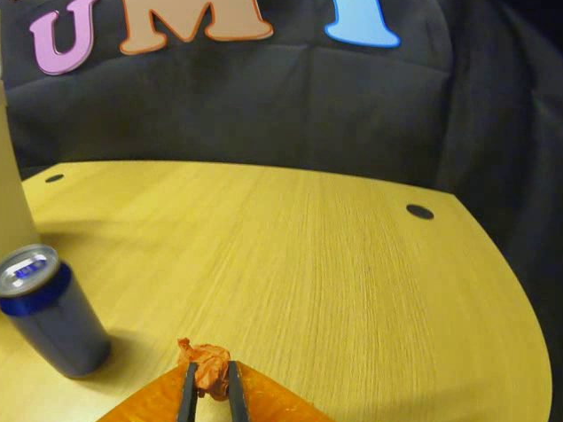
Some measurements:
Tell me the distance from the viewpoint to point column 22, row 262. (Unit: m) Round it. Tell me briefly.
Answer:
The z-distance from the camera to point column 22, row 262 is 0.13 meters.
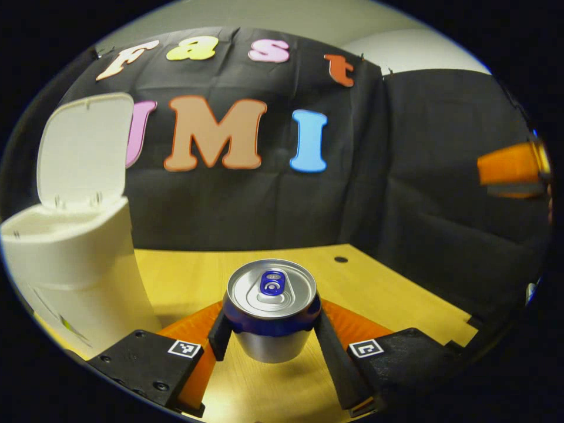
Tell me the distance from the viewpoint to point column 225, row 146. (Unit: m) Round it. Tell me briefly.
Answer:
The z-distance from the camera to point column 225, row 146 is 0.57 meters.
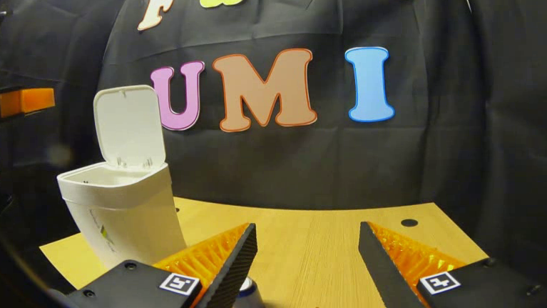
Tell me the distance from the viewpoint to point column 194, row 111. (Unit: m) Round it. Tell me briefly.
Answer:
The z-distance from the camera to point column 194, row 111 is 0.92 meters.
